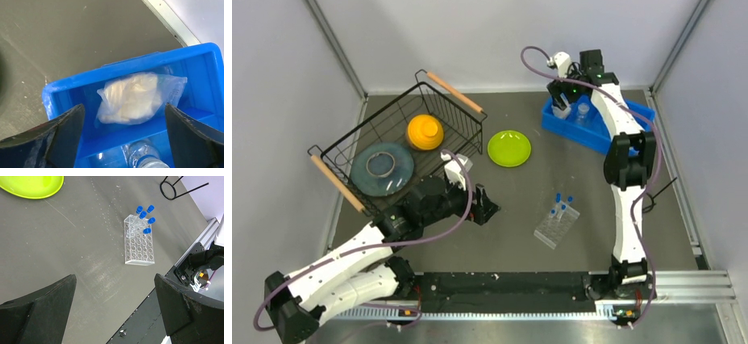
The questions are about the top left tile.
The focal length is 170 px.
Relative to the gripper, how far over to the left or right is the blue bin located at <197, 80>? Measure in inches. 4.0 in right
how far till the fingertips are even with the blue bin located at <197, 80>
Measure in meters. Around 0.077 m
